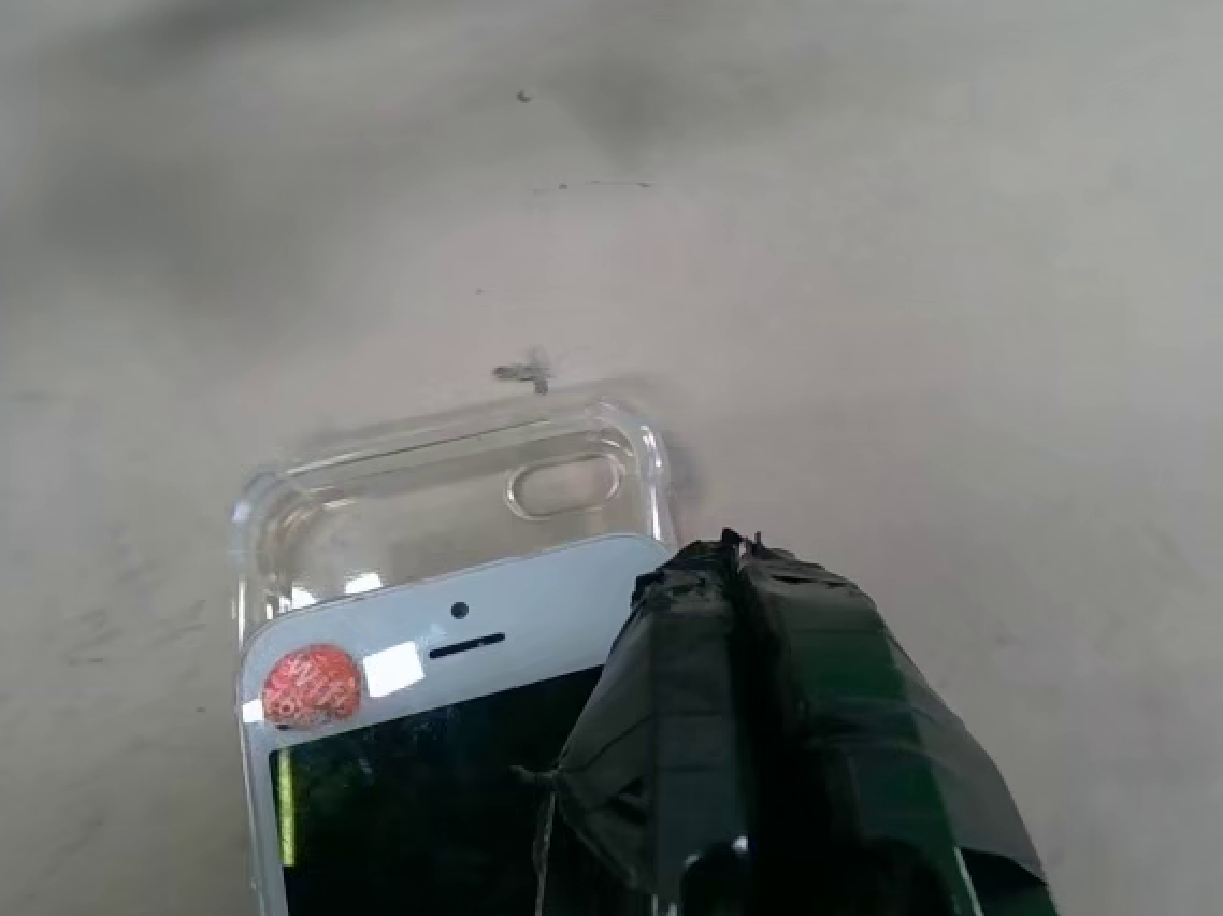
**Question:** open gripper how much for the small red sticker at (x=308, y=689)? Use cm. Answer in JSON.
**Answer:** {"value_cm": 1.2}

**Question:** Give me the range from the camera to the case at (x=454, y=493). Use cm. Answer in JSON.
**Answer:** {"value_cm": 12.5}

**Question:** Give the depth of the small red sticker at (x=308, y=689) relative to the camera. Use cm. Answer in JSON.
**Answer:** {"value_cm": 10.1}

